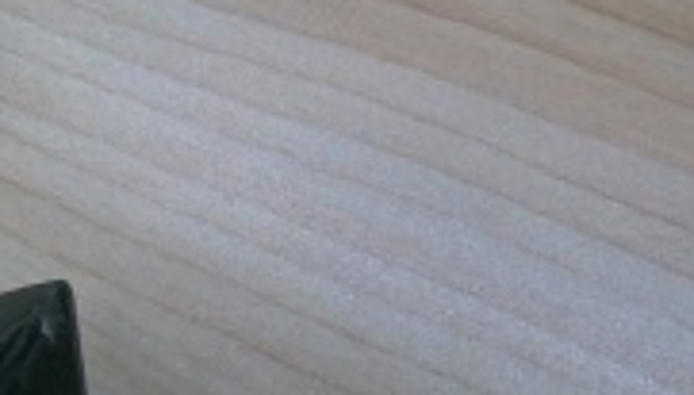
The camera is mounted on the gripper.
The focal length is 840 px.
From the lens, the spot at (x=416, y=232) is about eleven centimetres away.
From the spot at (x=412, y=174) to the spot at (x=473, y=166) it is one centimetre.
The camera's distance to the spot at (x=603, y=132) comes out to twelve centimetres.
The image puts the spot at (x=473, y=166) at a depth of twelve centimetres.
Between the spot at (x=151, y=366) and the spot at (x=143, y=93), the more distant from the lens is the spot at (x=143, y=93).
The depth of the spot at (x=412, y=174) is twelve centimetres.
